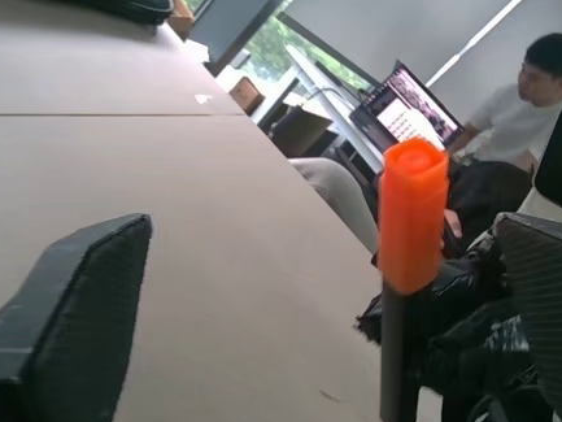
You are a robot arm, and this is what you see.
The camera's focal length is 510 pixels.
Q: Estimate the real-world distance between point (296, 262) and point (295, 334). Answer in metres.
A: 0.096 m.
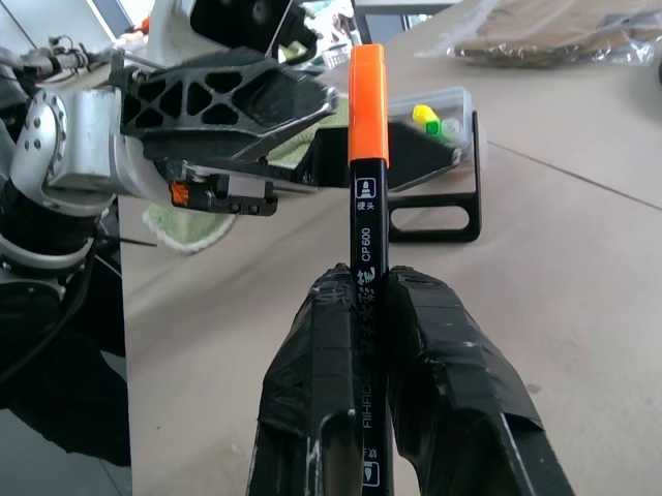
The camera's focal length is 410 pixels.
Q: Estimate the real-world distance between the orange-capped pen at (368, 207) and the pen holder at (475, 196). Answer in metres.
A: 0.197 m.
